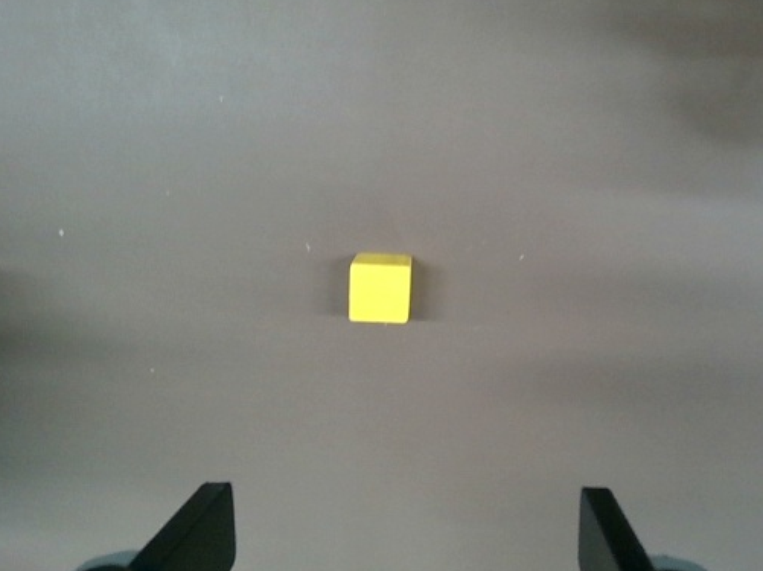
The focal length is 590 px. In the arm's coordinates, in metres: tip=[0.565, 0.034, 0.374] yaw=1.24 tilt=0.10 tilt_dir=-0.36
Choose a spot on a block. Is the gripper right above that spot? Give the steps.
Block: at (379, 290)
Going straight down, the gripper lands at: (436, 264)
Error right in the picture ≈ -0.046 m
Error up in the picture ≈ -0.011 m
Picture right, in the arm's axes = (cos(yaw), sin(yaw)) = (cos(1.24), sin(1.24)) = (0.325, 0.946)
Picture up, in the arm's axes = (-sin(yaw), cos(yaw)) = (-0.946, 0.325)
Move = error right · picture right + error up · picture up = -0.046 · (0.325, 0.946) + (-0.011) · (-0.946, 0.325) = (-0.005, -0.047) m
Target = tip + move = (0.565, 0.034) + (-0.005, -0.047) = (0.560, -0.013) m
Distance to move = √((-0.005)² + (-0.047)²) = 0.047 m
Lined up (within 0.02 m)? 0.047 ≥ 0.02, so no
